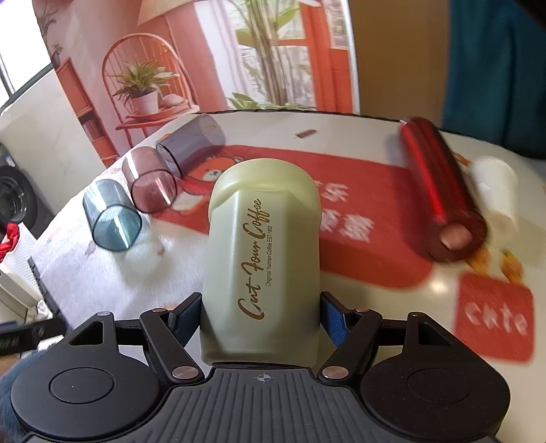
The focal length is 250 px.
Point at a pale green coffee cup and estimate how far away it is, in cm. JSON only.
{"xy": [263, 252], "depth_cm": 11.7}
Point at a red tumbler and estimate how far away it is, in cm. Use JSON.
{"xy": [440, 191], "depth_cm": 16.4}
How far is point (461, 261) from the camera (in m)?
0.170
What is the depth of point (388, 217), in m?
0.221
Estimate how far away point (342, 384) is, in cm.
5.4
